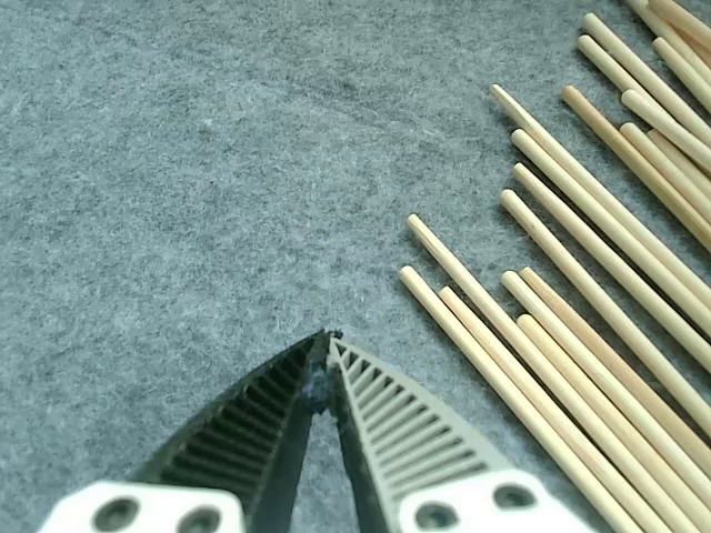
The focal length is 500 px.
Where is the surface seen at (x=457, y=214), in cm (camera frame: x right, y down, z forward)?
(3.6, -1.9, 17.8)

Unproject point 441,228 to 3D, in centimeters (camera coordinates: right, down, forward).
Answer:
(3.0, -1.5, 17.7)

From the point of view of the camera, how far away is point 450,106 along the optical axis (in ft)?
0.644

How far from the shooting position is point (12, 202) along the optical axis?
19.3 cm

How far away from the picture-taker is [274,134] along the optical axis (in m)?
0.199

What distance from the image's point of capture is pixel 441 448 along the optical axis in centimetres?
8.7

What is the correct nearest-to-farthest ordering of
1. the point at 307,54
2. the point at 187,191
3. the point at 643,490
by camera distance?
the point at 643,490, the point at 187,191, the point at 307,54

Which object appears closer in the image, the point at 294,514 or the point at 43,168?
the point at 294,514

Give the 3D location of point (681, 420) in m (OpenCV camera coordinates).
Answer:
(0.093, 0.043, 0.144)

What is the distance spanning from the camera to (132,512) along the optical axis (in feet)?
0.233

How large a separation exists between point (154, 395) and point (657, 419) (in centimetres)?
15.2

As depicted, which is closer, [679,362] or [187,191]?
[679,362]

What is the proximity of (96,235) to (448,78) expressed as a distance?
148mm

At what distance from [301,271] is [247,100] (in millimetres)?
81

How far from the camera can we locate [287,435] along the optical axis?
0.094 metres

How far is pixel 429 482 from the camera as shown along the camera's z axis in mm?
79

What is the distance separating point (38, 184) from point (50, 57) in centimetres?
6.9

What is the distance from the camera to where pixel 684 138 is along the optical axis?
0.174 m

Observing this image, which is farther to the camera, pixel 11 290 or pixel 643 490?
pixel 11 290

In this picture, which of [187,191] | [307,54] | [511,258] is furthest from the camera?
[307,54]

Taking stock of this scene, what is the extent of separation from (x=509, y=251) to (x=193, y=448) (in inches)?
4.82

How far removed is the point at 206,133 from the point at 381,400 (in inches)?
5.65

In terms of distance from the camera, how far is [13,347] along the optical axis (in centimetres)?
17.0
